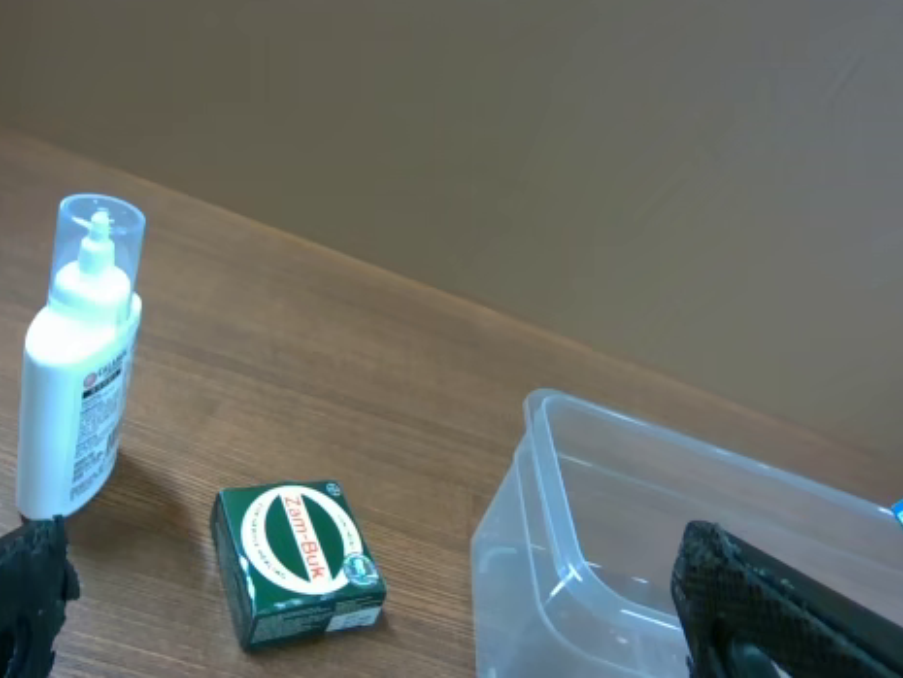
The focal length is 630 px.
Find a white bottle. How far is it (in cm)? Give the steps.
Pixel: (84, 329)
Endpoints: (26, 350), (131, 367)
Size in pixels = √((131 - 26)² + (367 - 350)²) = 106 px
Actual size ≈ 4.2 cm
Distance from the camera = focal length · actual size / size in pixels = 630 · 4.2 / 106 = 25.0 cm
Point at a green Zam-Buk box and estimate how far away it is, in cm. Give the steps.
Pixel: (303, 583)
Endpoints: (283, 484), (313, 635)
Size in pixels = √((313 - 283)² + (635 - 484)²) = 154 px
Actual size ≈ 6.6 cm
Distance from the camera = focal length · actual size / size in pixels = 630 · 6.6 / 154 = 27.0 cm
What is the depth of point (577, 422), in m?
0.299
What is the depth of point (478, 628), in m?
0.297
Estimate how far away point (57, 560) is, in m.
0.092
